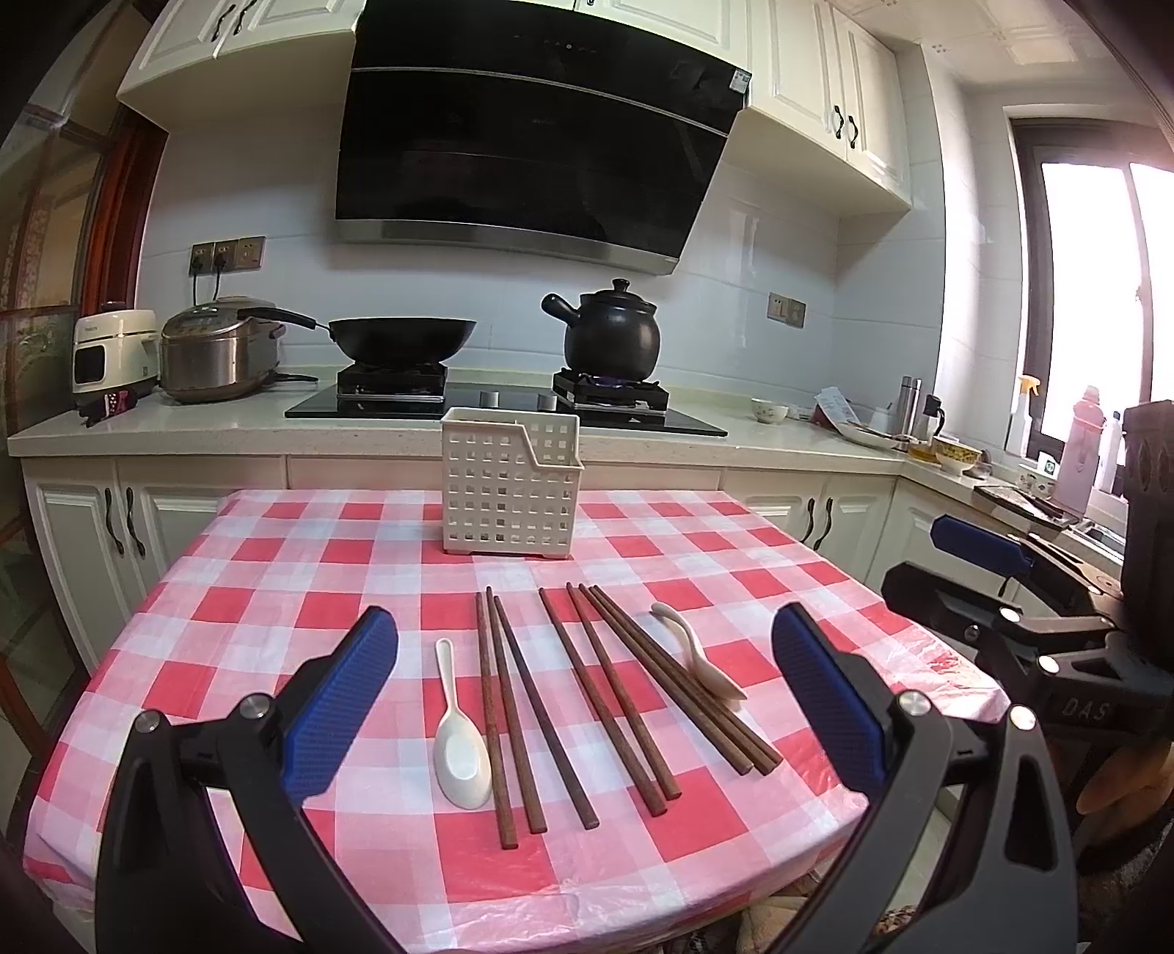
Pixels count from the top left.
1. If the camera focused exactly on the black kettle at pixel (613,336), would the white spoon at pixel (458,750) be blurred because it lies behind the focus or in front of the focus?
In front of the focus
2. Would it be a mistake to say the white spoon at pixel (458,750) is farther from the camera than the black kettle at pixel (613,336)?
Yes
